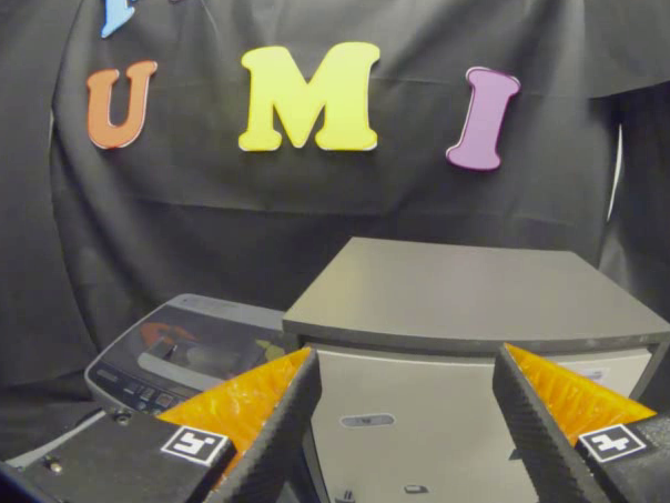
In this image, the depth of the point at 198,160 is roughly 858 millimeters.
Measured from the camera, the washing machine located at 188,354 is 643 millimeters away.
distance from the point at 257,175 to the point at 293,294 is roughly 337 millimeters
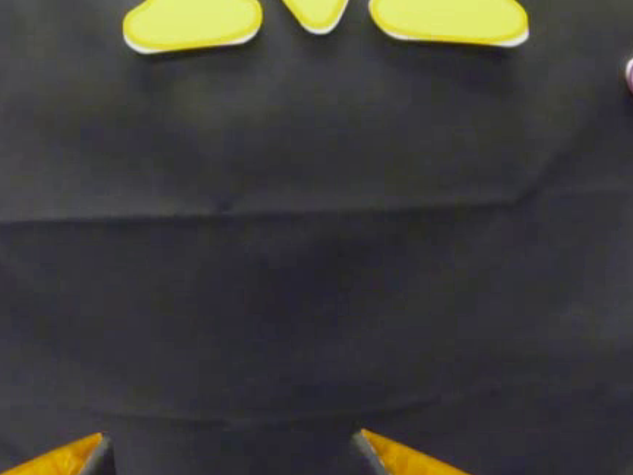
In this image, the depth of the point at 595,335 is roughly 444 millimeters.
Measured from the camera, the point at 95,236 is 374 millimeters away.
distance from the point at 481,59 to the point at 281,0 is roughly 166 millimeters
